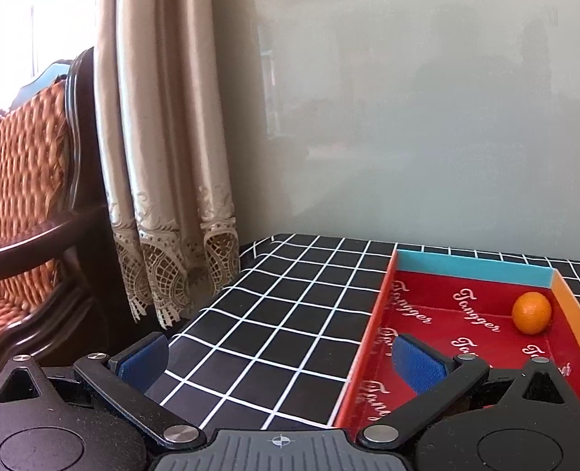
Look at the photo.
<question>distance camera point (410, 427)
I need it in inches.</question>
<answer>about 2.4 inches</answer>
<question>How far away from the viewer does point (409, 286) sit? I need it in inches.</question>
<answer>about 12.5 inches</answer>
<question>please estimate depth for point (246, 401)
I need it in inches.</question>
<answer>about 8.7 inches</answer>
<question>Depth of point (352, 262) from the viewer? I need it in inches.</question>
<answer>about 17.0 inches</answer>
